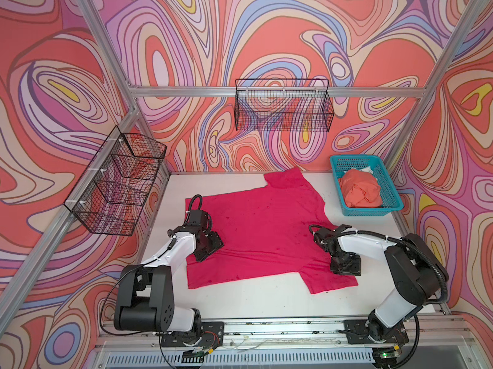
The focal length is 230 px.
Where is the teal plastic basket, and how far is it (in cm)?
(339, 165), 120.7 cm
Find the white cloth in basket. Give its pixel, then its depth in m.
(369, 171), 1.203 m
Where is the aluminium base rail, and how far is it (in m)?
(281, 344), 0.736 m
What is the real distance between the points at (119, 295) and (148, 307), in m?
0.060
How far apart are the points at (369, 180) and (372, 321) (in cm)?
66.6
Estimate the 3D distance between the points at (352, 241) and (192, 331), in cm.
51.4
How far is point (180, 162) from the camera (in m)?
1.224
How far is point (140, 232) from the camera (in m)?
1.010
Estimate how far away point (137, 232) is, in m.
0.992
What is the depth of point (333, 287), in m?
0.839
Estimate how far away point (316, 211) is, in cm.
107.1
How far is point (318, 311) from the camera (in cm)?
79.8
